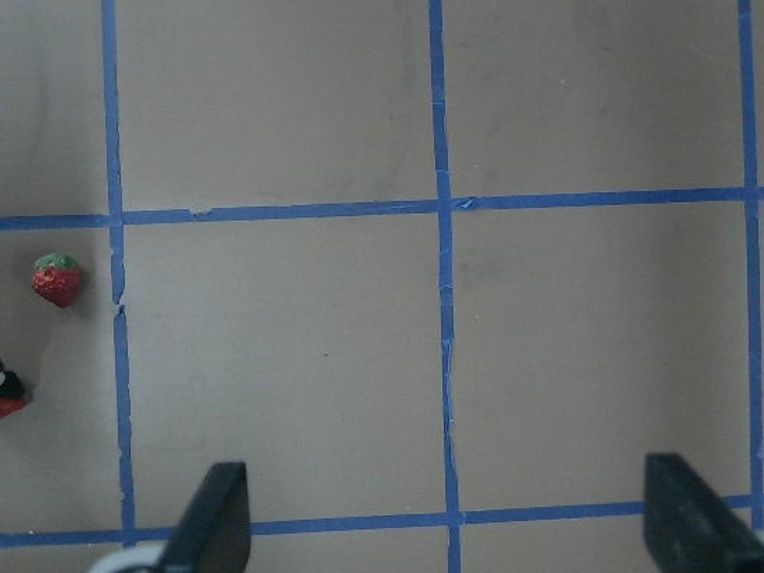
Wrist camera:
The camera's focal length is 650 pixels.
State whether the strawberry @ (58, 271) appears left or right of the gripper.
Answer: left
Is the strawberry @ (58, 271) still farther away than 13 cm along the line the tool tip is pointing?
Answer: yes
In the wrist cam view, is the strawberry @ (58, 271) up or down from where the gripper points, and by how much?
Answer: 0.3 cm up
